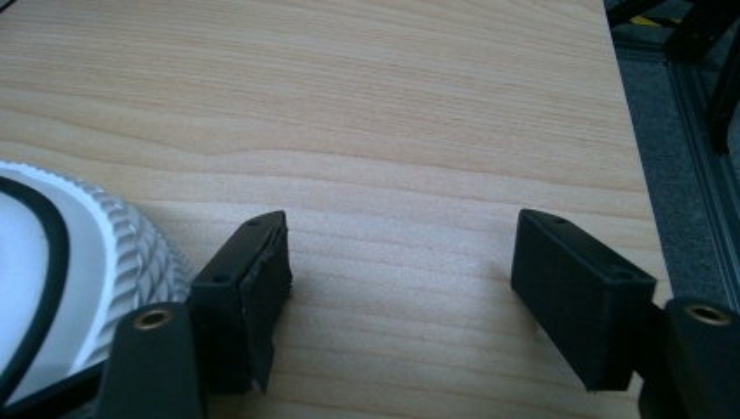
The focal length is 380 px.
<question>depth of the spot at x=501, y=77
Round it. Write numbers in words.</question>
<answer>Fifteen centimetres.</answer>
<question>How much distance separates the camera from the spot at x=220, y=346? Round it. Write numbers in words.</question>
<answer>Seven centimetres.</answer>
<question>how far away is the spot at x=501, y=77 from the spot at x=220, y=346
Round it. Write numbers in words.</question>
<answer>Fourteen centimetres.</answer>
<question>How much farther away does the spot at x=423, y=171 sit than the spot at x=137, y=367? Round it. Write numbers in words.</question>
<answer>Eight centimetres.</answer>
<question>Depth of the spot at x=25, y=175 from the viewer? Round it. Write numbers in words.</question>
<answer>Nine centimetres.</answer>
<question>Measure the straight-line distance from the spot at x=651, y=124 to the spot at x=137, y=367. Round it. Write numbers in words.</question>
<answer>One hundred thirty-four centimetres.</answer>
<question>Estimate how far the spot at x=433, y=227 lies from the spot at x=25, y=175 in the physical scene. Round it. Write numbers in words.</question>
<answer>Eleven centimetres.</answer>
